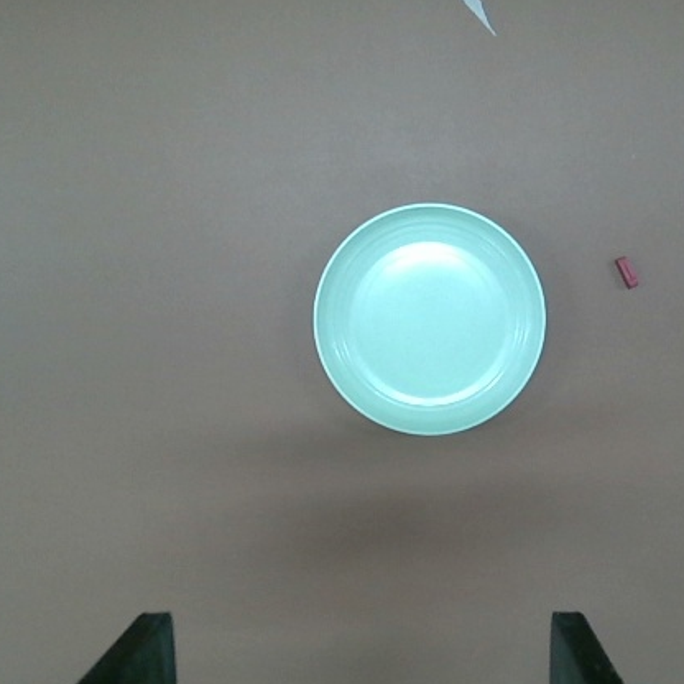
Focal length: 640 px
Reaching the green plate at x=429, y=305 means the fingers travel 32 mm to the right, 97 mm up and 403 mm forward.
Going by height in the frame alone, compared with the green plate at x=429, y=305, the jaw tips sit lower.
